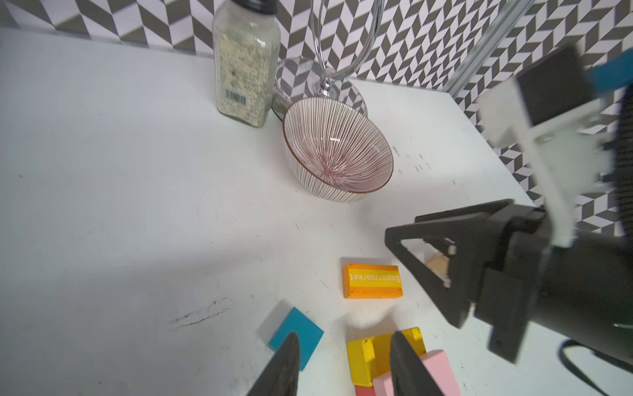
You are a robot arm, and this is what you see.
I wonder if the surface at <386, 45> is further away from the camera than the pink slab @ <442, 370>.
Yes.
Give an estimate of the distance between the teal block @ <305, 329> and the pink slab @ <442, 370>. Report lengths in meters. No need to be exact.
approx 0.10 meters
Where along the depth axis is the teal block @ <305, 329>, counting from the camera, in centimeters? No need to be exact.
16 centimeters from the camera.
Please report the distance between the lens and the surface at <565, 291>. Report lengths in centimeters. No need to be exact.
It's about 10 centimeters away.
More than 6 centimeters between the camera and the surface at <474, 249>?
Yes.
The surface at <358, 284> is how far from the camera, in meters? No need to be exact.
Its depth is about 0.20 meters.
